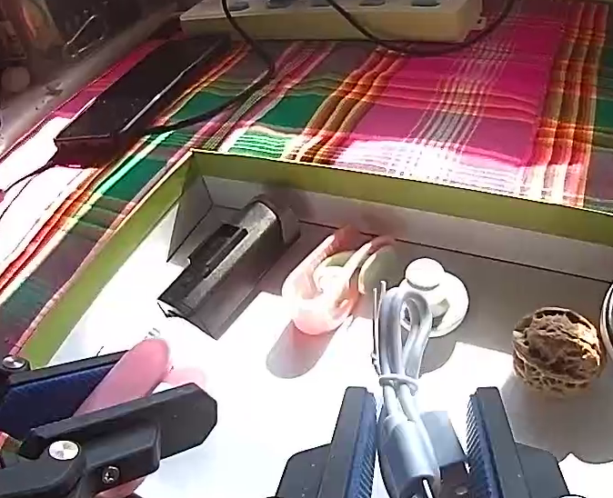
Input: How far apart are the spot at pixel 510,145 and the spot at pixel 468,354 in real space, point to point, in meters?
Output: 0.133 m.
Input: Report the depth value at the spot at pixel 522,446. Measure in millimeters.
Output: 92 mm.
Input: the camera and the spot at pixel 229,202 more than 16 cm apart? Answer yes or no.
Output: Yes.
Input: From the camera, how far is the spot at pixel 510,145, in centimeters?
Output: 27.4 cm.
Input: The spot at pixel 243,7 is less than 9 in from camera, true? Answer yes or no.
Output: No.
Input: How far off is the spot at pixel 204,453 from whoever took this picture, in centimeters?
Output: 18.9 cm.
